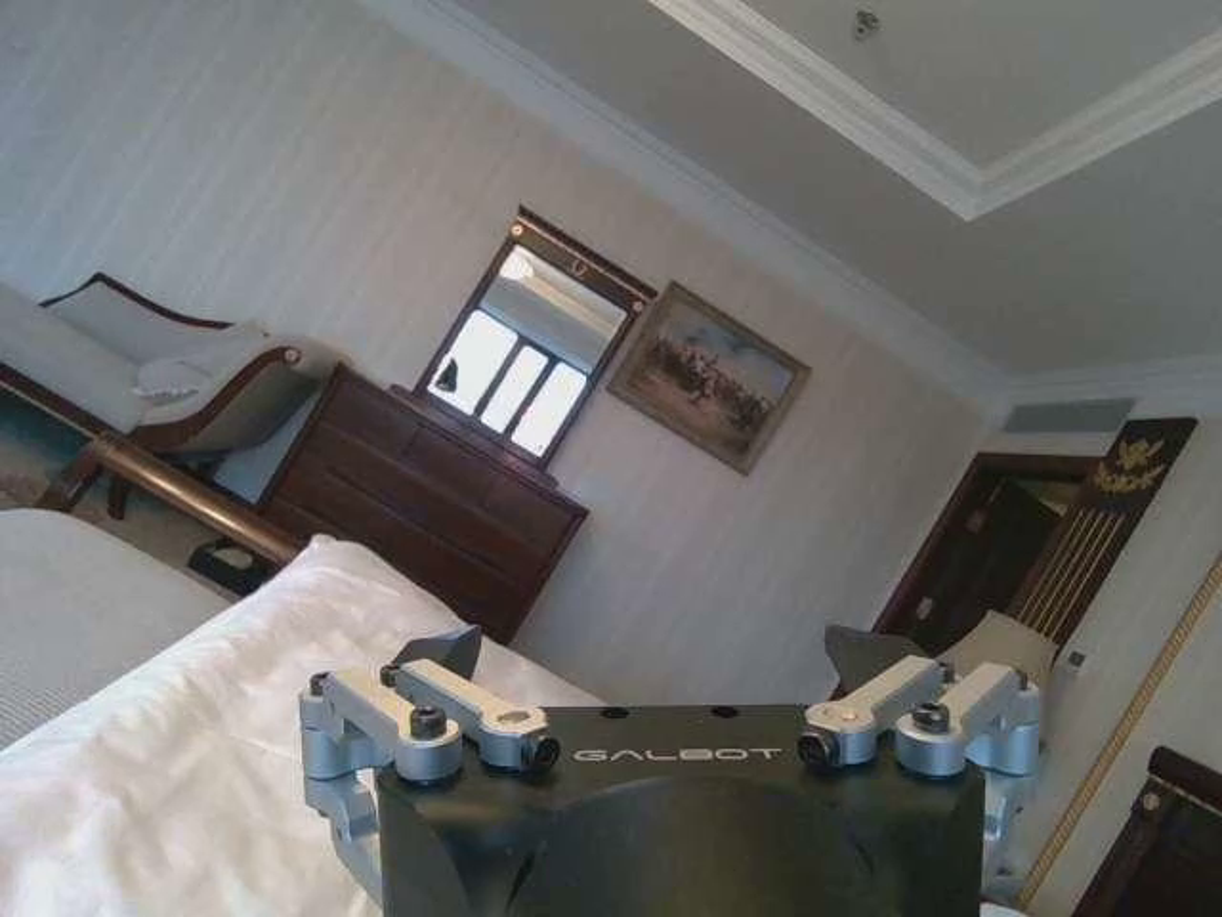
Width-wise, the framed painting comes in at 3 feet.
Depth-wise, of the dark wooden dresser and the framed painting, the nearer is the dark wooden dresser.
